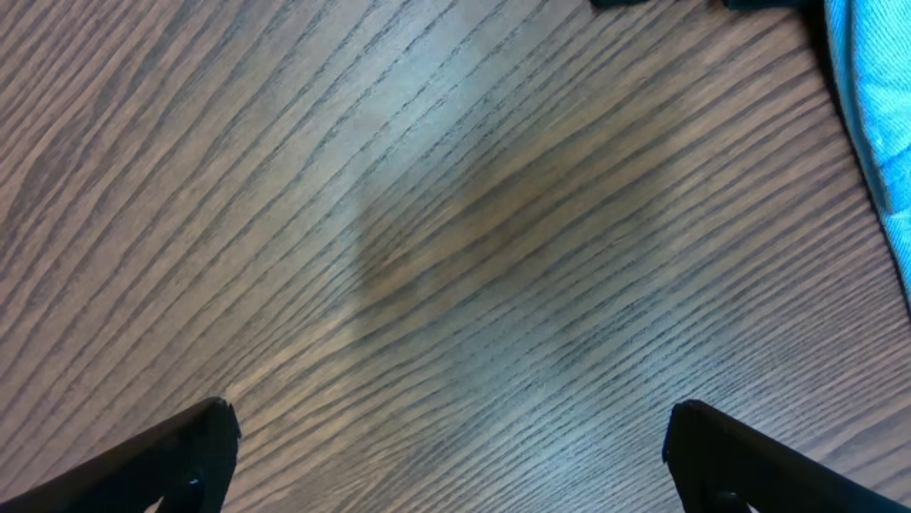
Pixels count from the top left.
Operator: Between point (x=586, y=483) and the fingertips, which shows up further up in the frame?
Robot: The fingertips.
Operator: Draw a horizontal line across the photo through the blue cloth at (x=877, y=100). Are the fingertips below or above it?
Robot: Below.
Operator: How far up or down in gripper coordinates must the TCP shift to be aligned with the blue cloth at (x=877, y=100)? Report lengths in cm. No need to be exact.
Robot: 6 centimetres up.
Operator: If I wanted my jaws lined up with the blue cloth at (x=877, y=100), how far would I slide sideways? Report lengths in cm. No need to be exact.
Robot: 13 centimetres right.
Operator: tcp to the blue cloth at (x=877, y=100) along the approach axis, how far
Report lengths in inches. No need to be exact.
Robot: About 3 inches.
